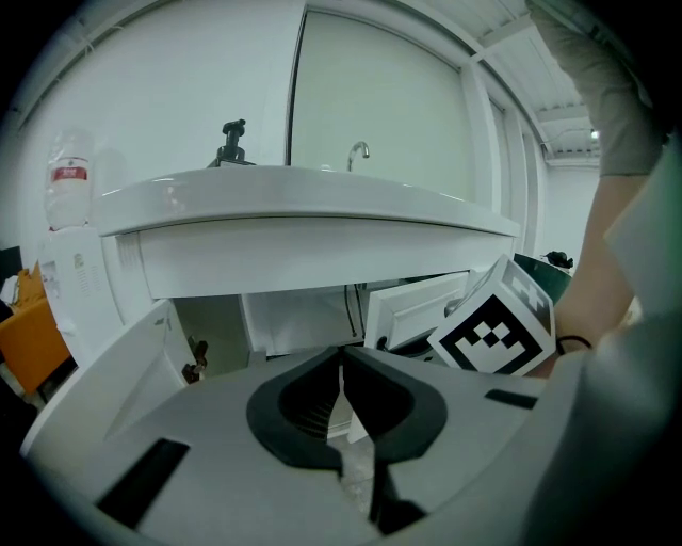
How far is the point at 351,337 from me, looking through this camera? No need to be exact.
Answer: 868 mm
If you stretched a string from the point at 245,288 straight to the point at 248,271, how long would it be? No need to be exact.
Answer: 23 mm
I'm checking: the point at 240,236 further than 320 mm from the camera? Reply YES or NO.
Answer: NO
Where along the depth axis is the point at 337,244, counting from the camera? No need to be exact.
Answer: 207 mm
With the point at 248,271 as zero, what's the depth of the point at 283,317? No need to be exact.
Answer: 574 mm
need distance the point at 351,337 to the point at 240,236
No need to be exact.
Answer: 834 mm
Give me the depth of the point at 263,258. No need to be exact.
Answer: 183 mm
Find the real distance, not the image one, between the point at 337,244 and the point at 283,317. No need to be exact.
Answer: 669 mm
